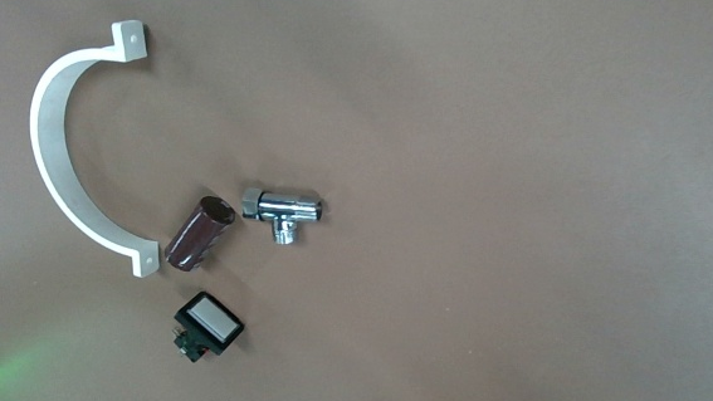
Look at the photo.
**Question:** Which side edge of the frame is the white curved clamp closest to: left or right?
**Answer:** Left.

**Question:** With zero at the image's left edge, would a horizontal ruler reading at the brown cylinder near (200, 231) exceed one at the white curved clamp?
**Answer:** Yes.

